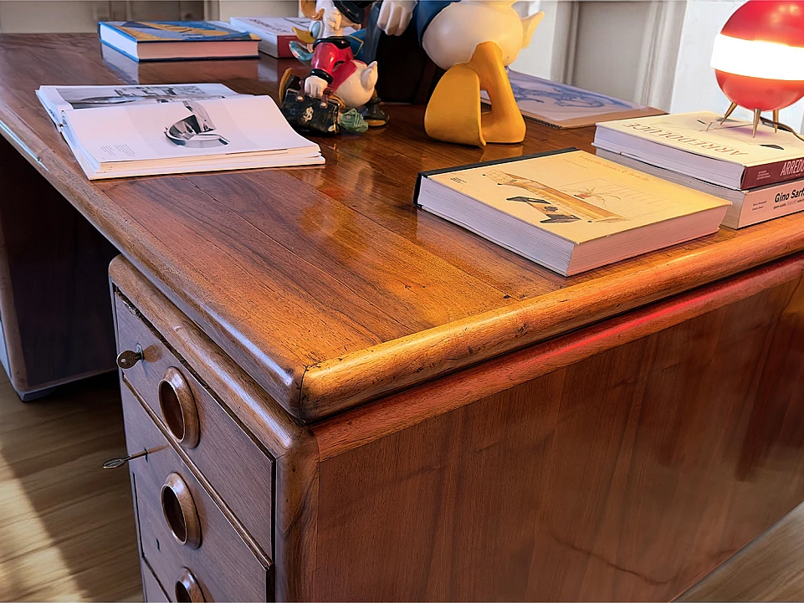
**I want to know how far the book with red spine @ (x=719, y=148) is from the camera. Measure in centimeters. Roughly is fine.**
Roughly 147 centimeters from the viewpoint.

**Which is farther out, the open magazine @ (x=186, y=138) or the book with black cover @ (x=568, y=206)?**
It's the open magazine.

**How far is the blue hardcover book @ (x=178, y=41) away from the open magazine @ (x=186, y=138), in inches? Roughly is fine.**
Estimated: 25 inches.

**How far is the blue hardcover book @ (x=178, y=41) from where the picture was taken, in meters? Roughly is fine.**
It's 2.10 meters away.

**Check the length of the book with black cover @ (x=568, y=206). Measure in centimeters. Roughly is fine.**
I'd say 36 centimeters.

